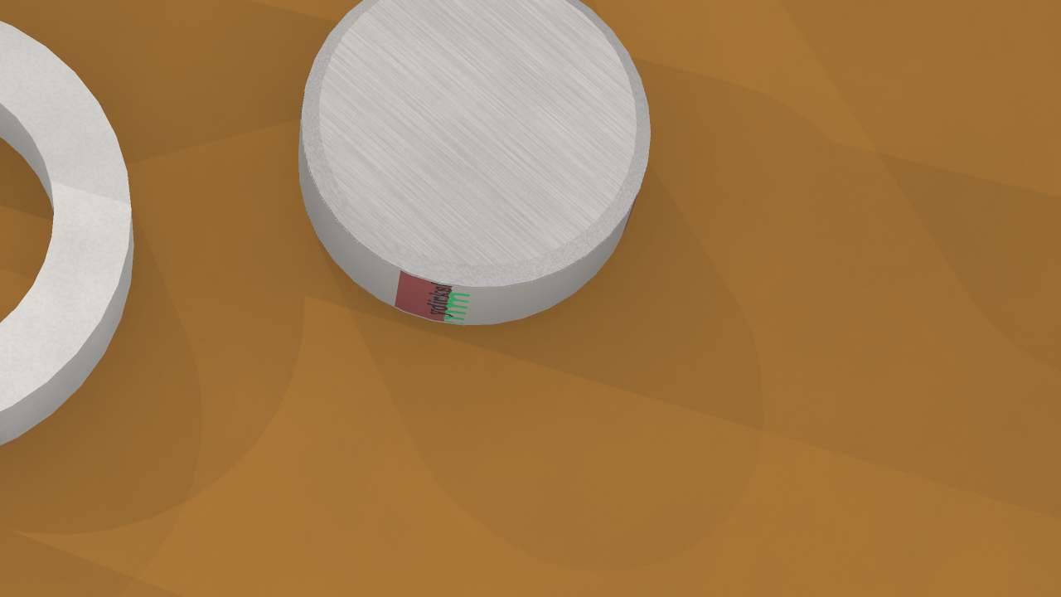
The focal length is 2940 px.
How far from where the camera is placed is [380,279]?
71.0 cm

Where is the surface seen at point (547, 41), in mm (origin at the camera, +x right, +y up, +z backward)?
(4, 63, -717)

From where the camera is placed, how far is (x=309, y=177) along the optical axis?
70.7 cm

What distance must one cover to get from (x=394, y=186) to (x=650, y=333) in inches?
3.08

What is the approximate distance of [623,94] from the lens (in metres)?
0.714

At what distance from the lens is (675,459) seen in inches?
28.36

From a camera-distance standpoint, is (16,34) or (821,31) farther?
(821,31)

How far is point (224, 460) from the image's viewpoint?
0.709 metres

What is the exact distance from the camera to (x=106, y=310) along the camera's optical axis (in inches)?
27.35

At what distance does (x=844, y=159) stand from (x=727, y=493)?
9.6cm

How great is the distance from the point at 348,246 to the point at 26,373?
83 millimetres

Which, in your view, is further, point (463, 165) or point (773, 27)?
point (773, 27)

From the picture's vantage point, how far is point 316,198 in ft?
2.326

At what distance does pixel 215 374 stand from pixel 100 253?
0.140 ft

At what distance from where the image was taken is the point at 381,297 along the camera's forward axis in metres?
0.720

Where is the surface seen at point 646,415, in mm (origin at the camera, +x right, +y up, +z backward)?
(28, -29, -723)

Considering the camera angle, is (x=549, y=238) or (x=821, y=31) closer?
(x=549, y=238)

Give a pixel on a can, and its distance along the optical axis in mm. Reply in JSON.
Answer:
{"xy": [472, 152], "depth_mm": 705}
